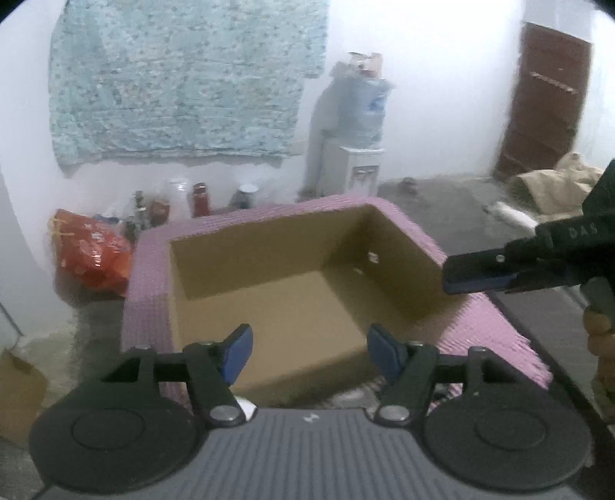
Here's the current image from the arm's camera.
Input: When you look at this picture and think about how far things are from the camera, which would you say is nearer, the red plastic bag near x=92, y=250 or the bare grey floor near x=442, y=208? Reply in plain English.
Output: Of the red plastic bag near x=92, y=250 and the bare grey floor near x=442, y=208, the shallower in depth is the red plastic bag.
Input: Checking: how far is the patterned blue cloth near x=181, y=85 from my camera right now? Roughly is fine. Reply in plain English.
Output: The patterned blue cloth near x=181, y=85 has a depth from the camera of 1.04 m.
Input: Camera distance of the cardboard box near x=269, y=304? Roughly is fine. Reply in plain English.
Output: The camera is separated from the cardboard box near x=269, y=304 by 0.42 m.
